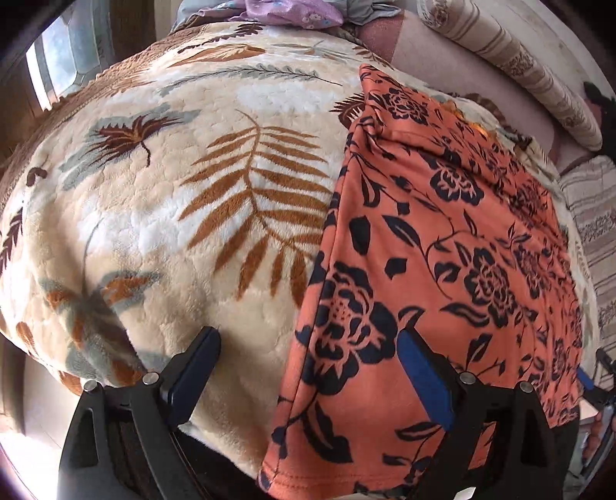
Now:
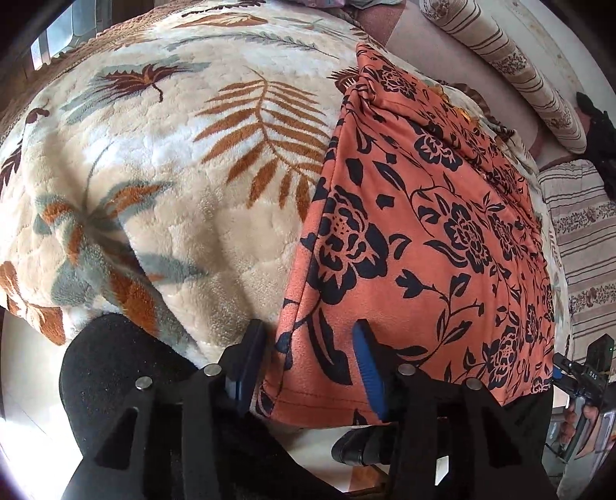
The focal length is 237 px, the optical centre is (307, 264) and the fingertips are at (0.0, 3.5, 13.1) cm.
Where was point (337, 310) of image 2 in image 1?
[336, 400]
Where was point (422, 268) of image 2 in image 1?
[436, 339]
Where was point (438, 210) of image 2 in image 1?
[458, 263]
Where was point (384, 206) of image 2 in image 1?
[394, 274]
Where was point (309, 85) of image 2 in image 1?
[309, 125]
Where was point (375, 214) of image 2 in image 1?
[382, 288]
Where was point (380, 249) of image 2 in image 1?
[387, 330]
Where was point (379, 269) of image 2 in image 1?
[385, 351]
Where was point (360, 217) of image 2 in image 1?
[364, 296]
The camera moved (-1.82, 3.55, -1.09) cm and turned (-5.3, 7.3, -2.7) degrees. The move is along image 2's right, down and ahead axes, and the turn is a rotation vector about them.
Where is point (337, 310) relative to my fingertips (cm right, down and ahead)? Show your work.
In image 1: (336, 400)
Lens distortion: too large to triangulate
Depth ≈ 12.5 cm
Right of the camera = (x − centre x) × depth / focal length = (337 − 307) × 12.5 / 237 = 1.6 cm
Down from the camera = (y − centre y) × depth / focal length = (310 − 264) × 12.5 / 237 = 2.4 cm
From the fingertips = (right, down, depth) − fingertips = (1.6, 2.4, 12.5) − (0.0, 3.5, 13.1) = (1.6, -1.1, -0.6) cm
Would the fingertips close on that exact spot? maybe
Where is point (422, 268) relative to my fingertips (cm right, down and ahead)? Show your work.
In image 1: (436, 339)
Lens distortion: too large to triangulate
Depth ≈ 15.0 cm
Right of the camera ≈ 7.9 cm
Down from the camera ≈ 0.3 cm
From the fingertips = (right, down, depth) − fingertips = (7.9, 0.3, 15.0) − (0.0, 3.5, 13.1) = (7.9, -3.2, 1.9) cm
Would the fingertips close on that exact spot? no
